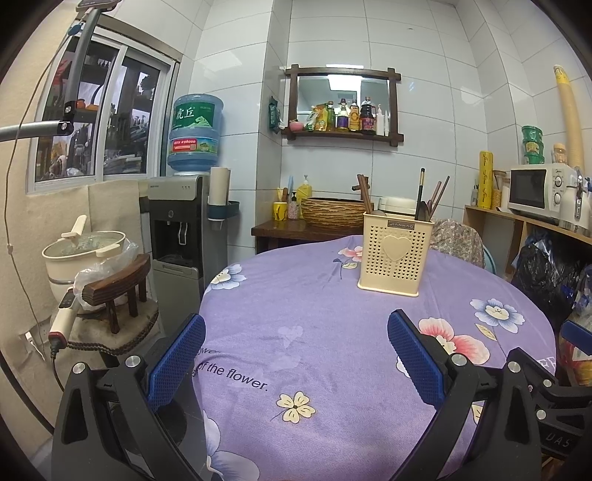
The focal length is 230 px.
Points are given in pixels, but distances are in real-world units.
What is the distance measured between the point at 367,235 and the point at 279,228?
2.245 feet

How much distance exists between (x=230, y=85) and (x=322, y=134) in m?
0.627

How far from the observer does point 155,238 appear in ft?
3.162

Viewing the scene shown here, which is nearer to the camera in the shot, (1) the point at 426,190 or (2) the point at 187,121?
(2) the point at 187,121

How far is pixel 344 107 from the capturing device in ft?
3.941

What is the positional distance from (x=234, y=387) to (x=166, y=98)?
1.356 m

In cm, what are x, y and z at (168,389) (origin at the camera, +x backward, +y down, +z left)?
(-6.4, 5.3, 4.9)

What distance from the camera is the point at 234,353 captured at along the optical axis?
25.4 centimetres

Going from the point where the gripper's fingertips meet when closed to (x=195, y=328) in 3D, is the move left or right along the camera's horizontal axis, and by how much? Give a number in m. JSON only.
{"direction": "left", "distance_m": 0.047}

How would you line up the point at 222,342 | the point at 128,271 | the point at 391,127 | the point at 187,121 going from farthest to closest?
the point at 391,127 > the point at 187,121 > the point at 128,271 > the point at 222,342

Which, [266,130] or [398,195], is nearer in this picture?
[266,130]

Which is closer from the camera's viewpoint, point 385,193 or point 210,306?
point 210,306

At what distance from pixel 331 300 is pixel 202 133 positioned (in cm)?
92.3

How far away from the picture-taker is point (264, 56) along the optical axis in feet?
2.957

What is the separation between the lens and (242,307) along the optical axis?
1.202 feet

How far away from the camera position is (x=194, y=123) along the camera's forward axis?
843mm

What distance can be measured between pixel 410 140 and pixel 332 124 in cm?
52.0

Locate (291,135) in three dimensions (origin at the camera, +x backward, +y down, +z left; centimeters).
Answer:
(-134.1, -72.2, 3.7)

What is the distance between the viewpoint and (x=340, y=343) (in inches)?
11.32

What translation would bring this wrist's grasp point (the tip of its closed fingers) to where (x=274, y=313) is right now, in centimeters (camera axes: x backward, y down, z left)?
(-22.4, 7.1, 3.5)

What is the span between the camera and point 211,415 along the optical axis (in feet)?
0.574

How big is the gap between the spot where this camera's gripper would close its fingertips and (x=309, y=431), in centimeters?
13.2

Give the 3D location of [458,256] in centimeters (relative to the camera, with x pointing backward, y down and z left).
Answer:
(-89.0, 3.9, -77.9)

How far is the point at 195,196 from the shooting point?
86.4 cm

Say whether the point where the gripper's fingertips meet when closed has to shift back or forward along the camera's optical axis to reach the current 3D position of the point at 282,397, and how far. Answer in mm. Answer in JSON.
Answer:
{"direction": "forward", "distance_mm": 65}

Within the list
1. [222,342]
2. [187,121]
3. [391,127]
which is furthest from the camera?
[391,127]

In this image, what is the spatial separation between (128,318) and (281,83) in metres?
1.517
